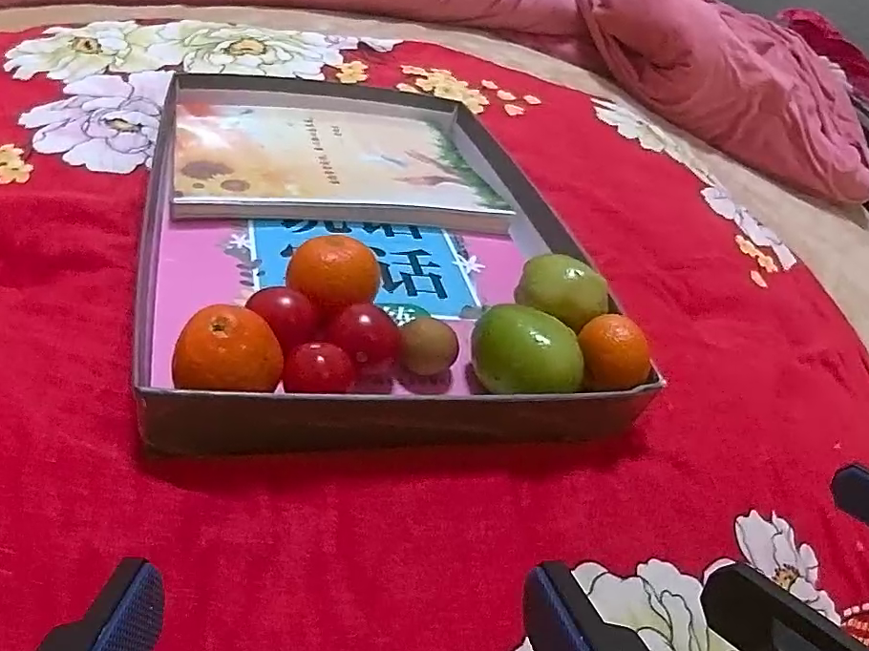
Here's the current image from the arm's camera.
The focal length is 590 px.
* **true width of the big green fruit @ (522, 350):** 4.6 cm
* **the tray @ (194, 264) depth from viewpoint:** 27.3 cm
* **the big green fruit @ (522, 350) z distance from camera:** 22.9 cm
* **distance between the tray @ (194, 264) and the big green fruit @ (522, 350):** 15.8 cm
